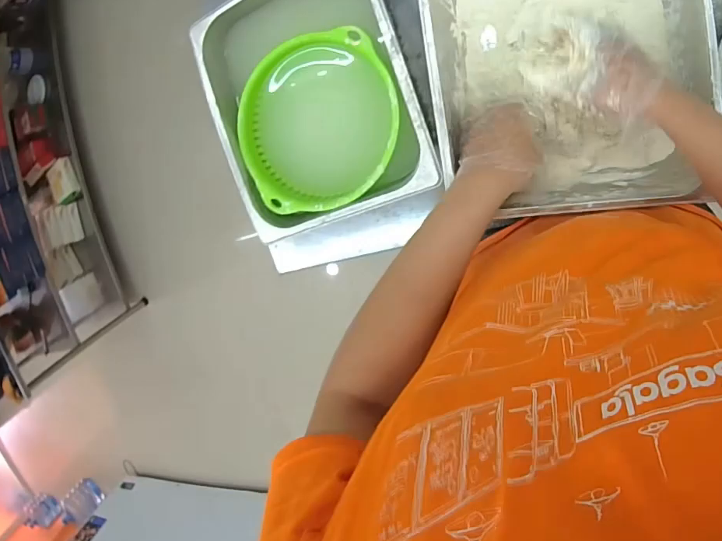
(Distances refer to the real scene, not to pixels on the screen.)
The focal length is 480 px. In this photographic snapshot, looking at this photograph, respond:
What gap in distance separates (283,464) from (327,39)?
48.1cm

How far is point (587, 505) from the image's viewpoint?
17.1 centimetres

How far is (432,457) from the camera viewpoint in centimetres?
24.9

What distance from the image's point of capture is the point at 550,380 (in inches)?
10.02

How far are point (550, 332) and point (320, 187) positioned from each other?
0.442 meters

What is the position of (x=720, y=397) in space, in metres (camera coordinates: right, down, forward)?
(0.158, 0.061, 0.165)

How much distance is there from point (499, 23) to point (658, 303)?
0.472m

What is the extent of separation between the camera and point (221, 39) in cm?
57.9

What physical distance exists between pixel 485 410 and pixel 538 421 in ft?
0.112

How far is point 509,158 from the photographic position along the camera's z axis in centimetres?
46.3

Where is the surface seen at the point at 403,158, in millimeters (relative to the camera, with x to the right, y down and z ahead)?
(48, -131, 552)

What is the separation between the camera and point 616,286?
298mm

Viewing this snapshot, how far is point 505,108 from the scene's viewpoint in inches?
19.77

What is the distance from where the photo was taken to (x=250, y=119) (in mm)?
623

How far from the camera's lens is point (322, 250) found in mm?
777

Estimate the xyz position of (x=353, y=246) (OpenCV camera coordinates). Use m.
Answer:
(-0.012, -0.038, 0.759)

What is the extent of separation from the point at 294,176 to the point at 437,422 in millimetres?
462
